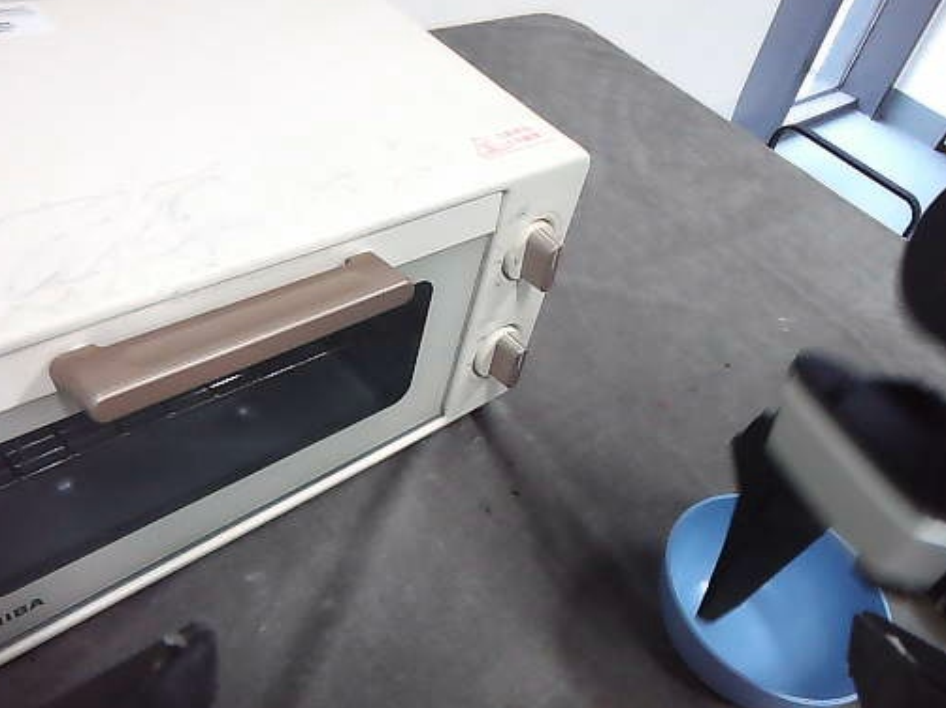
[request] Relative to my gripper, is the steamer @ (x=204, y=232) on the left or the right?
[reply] left
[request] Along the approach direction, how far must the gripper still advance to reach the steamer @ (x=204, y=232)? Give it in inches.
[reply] 8.8
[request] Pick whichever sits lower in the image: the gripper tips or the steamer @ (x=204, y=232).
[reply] the gripper tips
